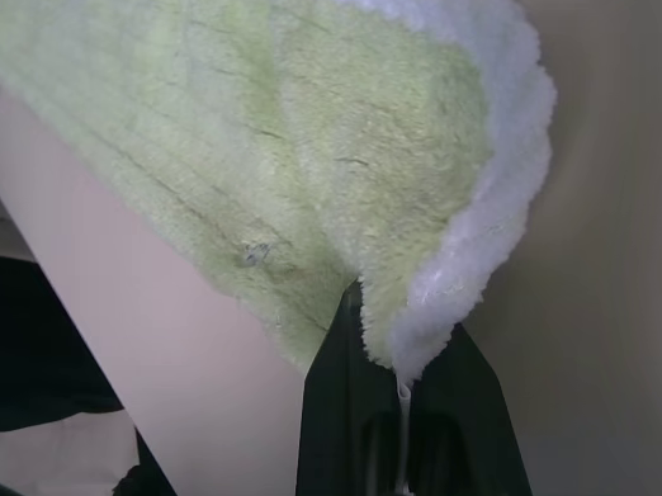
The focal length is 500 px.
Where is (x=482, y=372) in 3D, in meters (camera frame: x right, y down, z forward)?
(0.027, 0.022, 0.088)

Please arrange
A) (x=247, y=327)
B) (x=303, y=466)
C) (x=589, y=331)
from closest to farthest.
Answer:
1. (x=303, y=466)
2. (x=589, y=331)
3. (x=247, y=327)

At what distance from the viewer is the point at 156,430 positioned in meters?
0.244

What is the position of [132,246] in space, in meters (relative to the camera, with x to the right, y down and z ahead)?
(-0.097, -0.001, 0.248)

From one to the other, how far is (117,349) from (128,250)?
0.055 metres

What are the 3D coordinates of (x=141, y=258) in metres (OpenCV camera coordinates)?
(-0.091, 0.005, 0.242)

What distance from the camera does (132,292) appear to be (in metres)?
0.251

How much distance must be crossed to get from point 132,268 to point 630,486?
0.222 m

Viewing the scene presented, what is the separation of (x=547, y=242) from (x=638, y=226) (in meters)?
0.018

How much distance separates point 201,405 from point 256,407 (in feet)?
0.127

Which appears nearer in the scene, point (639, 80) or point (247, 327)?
point (639, 80)

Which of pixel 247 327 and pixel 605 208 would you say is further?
pixel 247 327

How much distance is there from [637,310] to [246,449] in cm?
15.4

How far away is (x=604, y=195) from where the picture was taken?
0.325 ft

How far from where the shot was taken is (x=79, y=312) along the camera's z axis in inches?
11.46

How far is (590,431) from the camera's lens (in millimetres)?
106

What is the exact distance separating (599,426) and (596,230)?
4.3 cm

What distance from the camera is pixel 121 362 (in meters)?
0.264

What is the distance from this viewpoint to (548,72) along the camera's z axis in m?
0.100

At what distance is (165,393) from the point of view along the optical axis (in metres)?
0.236

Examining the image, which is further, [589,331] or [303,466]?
[589,331]

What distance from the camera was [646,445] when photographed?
0.324ft

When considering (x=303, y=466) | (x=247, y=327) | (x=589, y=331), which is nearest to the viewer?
(x=303, y=466)
